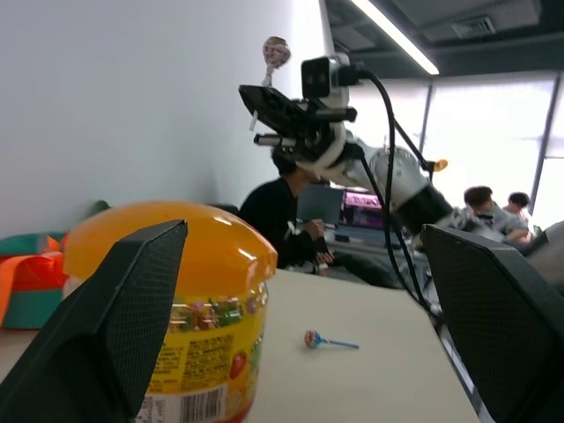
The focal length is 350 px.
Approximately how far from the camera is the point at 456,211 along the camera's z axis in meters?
0.38

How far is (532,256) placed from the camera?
1.231ft

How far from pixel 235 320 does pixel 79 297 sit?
0.15 m

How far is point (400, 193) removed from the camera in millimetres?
378

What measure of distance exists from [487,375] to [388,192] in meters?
0.32

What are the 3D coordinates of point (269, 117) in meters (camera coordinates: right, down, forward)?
(-0.011, -0.092, 0.337)

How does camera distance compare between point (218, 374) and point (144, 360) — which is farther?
point (218, 374)

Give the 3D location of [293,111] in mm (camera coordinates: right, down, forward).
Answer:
(12, -100, 342)

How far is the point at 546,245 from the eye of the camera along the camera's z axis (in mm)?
367

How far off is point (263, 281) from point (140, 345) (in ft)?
0.51

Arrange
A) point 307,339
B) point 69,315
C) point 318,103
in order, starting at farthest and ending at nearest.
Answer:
point 307,339 → point 318,103 → point 69,315

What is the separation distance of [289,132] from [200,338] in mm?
227

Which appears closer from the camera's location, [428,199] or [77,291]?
[77,291]

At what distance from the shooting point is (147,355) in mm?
74

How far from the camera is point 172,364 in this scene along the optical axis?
18.7 cm

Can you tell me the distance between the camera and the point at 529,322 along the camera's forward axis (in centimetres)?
6.0

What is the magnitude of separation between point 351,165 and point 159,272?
1.082 ft

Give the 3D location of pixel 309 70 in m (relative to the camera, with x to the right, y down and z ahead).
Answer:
(0.030, -0.148, 0.360)

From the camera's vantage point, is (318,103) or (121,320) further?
(318,103)

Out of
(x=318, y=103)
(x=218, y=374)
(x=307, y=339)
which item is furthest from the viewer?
(x=307, y=339)

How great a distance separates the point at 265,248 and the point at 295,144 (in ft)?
0.56

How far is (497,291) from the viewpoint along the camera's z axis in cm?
6.8

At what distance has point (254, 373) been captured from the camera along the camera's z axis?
236 millimetres
